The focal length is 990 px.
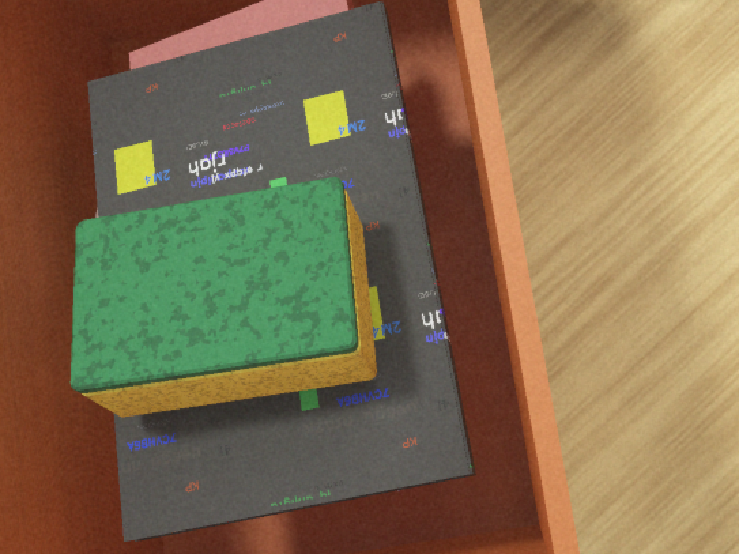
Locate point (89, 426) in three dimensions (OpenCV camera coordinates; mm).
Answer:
(-122, 65, 437)

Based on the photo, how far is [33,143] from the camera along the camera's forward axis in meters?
0.428

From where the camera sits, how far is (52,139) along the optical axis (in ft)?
1.472

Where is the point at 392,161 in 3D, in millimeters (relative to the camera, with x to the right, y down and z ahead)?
(9, -45, 381)

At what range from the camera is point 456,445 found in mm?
347

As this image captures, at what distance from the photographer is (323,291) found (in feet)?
1.073

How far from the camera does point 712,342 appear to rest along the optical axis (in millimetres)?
482

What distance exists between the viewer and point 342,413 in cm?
36.1

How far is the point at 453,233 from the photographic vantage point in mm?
505

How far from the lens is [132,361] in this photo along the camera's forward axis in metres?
0.331

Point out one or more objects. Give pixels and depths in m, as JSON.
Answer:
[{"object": "sponge", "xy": [222, 300], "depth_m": 0.333}, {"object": "book", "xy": [264, 139], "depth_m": 0.397}]
